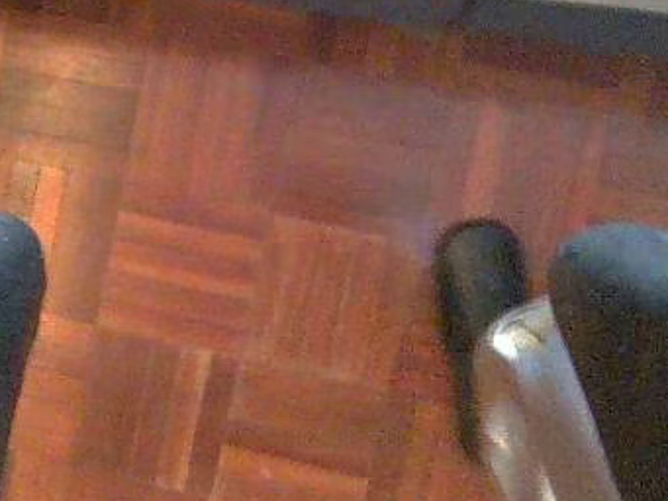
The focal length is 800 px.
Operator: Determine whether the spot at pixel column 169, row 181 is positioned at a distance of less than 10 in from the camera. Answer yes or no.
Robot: no
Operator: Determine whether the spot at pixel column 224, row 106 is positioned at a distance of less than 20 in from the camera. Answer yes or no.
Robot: no
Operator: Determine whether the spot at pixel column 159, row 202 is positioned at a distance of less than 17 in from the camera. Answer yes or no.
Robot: no
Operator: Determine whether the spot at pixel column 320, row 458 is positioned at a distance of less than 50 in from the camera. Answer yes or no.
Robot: yes
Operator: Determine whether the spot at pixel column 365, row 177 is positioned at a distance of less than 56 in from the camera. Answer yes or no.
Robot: yes
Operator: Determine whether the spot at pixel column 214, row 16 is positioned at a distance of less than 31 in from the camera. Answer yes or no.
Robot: yes
